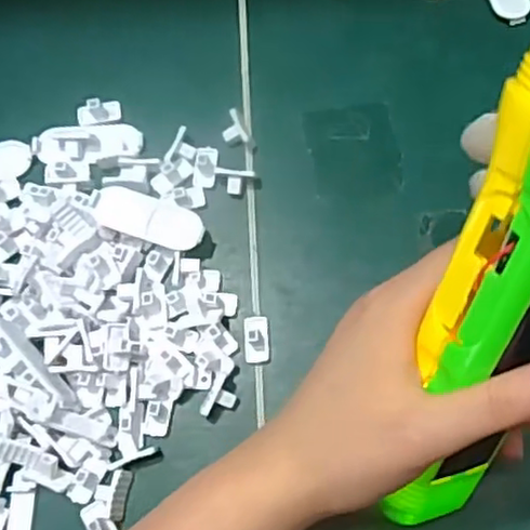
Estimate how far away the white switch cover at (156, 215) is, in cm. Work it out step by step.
Endpoints: (96, 203), (204, 236)
Real size ≈ 5.1 cm
Size in pixels = √((204 - 96)² + (236 - 203)²) = 113 px
Focal length ≈ 700 px
Distance from the camera = focal length × real size / size in pixels = 700 × 5.1 / 113 = 31.6 cm
